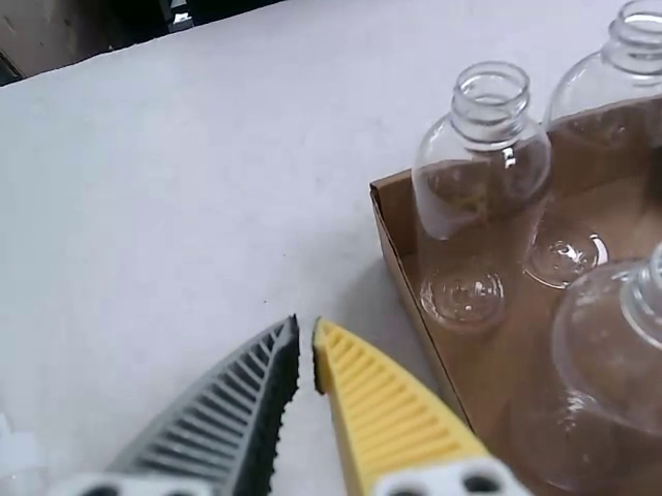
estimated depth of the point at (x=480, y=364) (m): 0.216
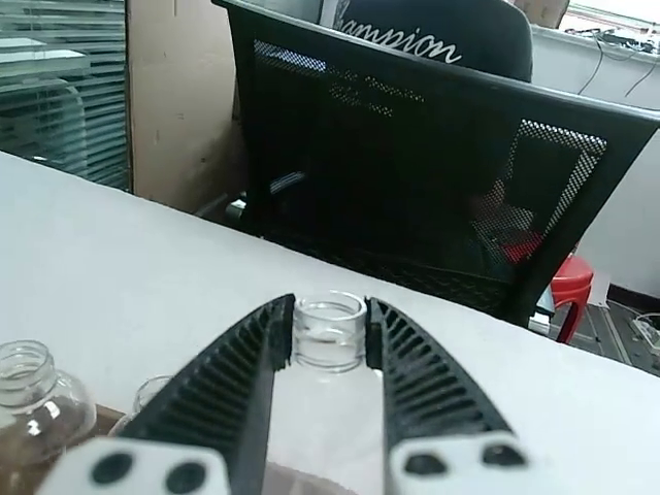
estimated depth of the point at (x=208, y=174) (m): 1.320
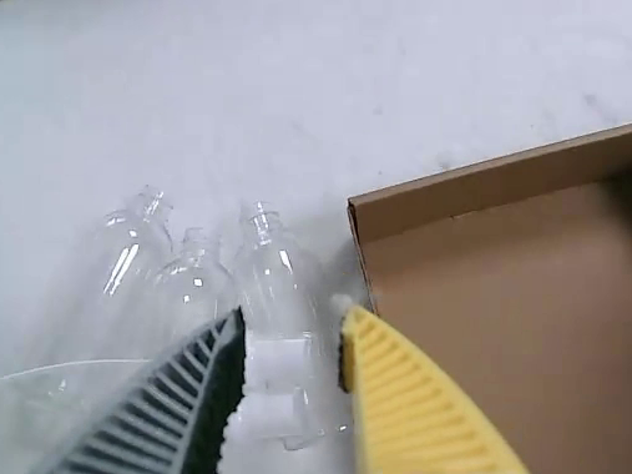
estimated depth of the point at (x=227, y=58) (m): 0.341
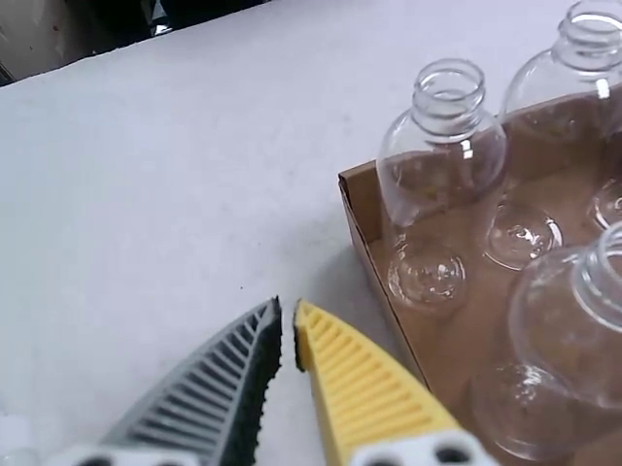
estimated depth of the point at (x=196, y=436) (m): 0.084
